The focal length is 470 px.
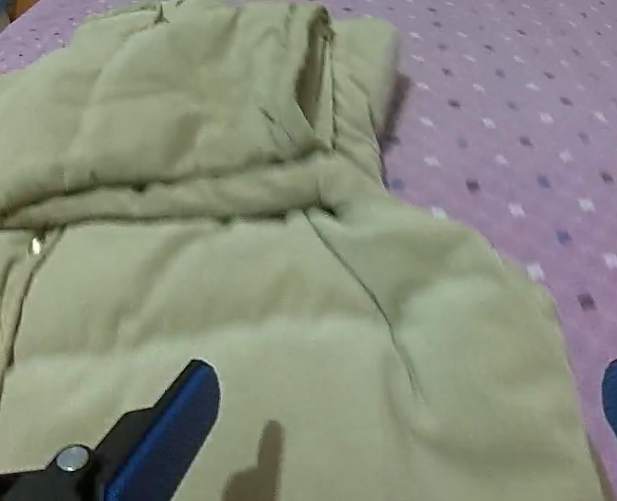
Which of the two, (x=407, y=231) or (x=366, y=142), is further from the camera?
(x=366, y=142)

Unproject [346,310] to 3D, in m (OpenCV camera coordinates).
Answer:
(0.015, 0.024, 0.187)

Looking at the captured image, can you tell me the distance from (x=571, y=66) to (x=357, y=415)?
41.8cm

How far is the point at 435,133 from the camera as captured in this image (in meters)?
0.343

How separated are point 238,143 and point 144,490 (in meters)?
0.197

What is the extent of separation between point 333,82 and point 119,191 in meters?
0.149

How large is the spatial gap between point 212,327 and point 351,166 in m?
0.107

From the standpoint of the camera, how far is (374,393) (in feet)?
0.539

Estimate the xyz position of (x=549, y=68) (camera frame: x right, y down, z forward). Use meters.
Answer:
(0.230, -0.180, 0.391)

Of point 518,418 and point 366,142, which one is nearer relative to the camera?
point 518,418

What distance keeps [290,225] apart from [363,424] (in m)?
0.105

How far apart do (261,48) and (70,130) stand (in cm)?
12.9

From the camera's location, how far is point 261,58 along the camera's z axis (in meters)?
0.262

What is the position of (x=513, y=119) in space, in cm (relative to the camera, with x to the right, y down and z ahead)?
(16.4, -10.8, 34.5)

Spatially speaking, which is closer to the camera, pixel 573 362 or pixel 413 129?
pixel 573 362

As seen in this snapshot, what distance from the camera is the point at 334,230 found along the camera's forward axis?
217mm

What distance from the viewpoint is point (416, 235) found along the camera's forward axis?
0.609 ft

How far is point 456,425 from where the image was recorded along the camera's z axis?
14.4 cm

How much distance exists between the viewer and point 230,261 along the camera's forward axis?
0.217 meters

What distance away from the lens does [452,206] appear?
29.1 centimetres

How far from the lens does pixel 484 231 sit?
0.273m

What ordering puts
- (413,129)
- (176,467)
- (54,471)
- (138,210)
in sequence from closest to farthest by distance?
(54,471)
(176,467)
(138,210)
(413,129)

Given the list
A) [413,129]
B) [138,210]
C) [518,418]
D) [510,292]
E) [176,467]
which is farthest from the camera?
[413,129]
